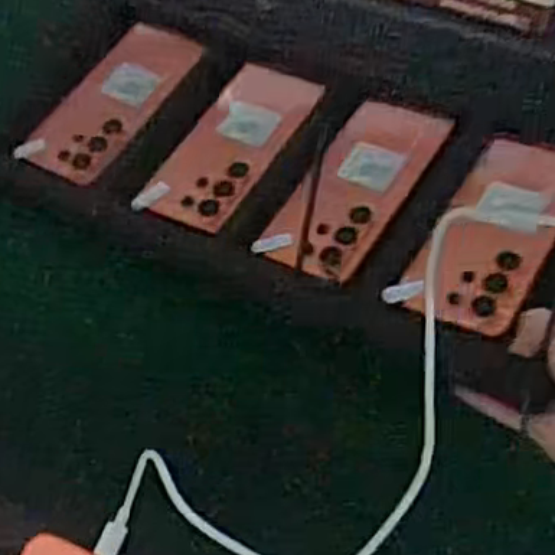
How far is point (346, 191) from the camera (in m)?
0.675
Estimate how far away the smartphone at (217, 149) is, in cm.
71.5
